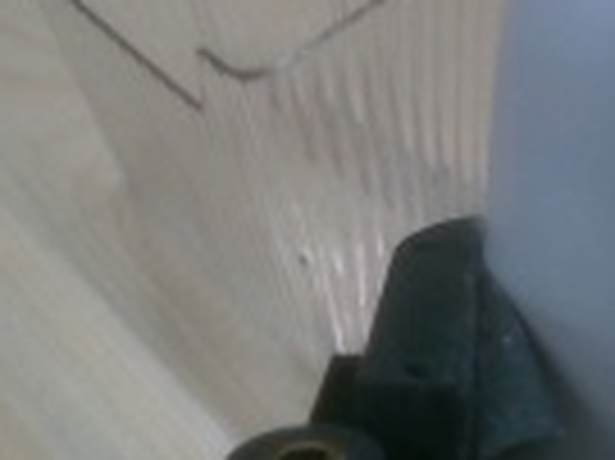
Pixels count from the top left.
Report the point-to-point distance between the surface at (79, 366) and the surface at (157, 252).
40 millimeters
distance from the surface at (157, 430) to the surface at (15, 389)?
40 millimeters
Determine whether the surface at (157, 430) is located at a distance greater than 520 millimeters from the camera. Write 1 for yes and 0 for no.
0
